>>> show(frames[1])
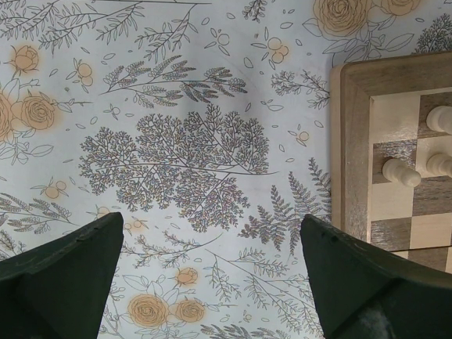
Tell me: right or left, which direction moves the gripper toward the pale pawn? Right.
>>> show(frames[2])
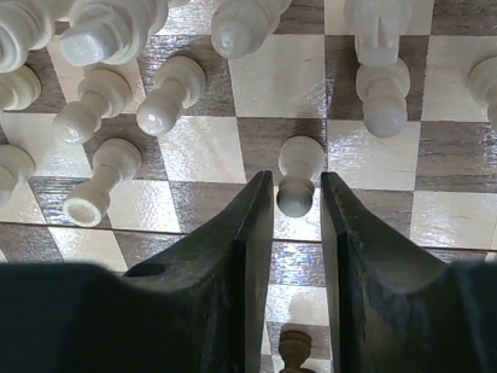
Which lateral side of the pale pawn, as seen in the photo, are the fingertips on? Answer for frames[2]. Right.
